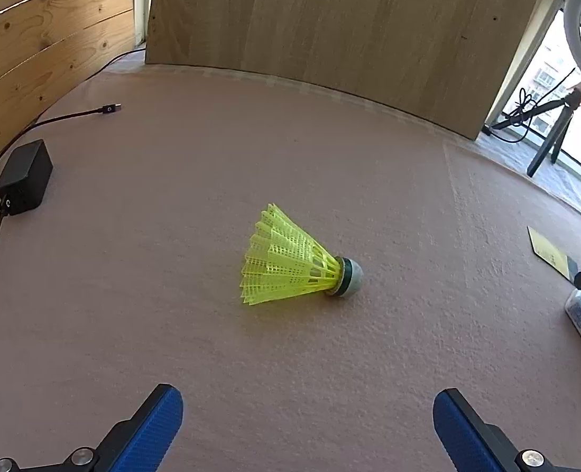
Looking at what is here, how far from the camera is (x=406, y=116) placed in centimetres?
44.5

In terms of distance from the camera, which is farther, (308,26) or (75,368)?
(308,26)

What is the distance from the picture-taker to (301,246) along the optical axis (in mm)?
195

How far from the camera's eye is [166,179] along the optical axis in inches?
11.01

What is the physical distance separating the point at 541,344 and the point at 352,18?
464 mm

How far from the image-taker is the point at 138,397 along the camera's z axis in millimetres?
161

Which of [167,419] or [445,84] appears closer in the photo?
[167,419]

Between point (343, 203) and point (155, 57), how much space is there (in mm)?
420

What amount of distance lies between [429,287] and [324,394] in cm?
12.6

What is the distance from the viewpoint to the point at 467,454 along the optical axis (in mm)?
68

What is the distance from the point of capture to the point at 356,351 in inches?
7.93

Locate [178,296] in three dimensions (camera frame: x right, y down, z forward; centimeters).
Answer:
(-7.6, 3.9, 20.9)

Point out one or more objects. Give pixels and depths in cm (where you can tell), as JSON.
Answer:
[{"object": "black adapter", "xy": [24, 182]}, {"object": "tripod", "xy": [563, 126], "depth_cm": 39.2}, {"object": "yellow shuttlecock", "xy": [293, 264], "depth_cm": 18.6}]

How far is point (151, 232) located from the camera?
24.0 cm

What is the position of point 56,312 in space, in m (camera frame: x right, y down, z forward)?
(-0.168, 0.045, 0.184)

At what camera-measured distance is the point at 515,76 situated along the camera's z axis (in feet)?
1.408

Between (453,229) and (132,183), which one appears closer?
(132,183)

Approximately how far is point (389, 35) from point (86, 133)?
411mm
